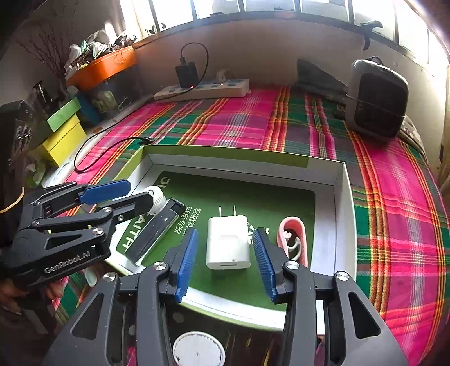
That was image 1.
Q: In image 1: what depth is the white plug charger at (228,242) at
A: I'd estimate 0.125 m.
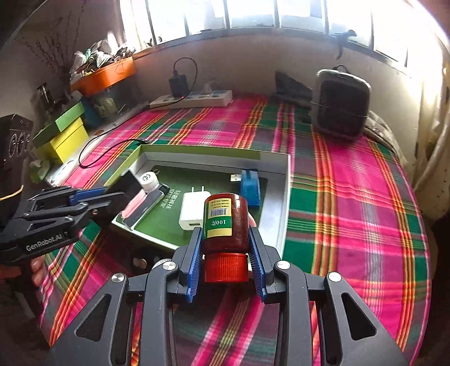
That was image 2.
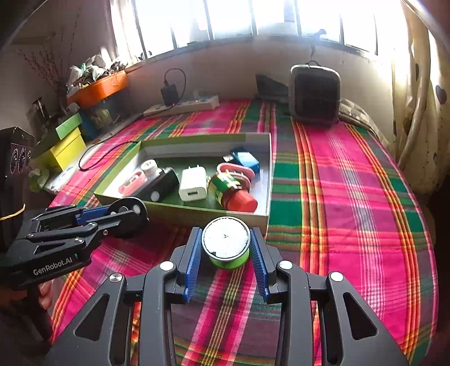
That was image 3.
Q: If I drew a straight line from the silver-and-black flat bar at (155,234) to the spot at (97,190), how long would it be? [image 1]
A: Roughly 0.072 m.
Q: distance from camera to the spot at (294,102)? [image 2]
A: The depth is 0.398 m.
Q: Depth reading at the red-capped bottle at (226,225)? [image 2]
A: The red-capped bottle at (226,225) sits about 0.100 m away.
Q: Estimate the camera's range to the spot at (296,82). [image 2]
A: 0.362 m, roughly.
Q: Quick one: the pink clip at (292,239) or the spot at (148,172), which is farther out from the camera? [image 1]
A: Farther: the spot at (148,172)
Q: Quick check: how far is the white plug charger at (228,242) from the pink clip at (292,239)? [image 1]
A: Roughly 0.052 m.
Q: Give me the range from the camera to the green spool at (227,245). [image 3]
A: Its depth is about 0.110 m.
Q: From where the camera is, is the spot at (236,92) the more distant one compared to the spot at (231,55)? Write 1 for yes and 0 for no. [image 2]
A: 1
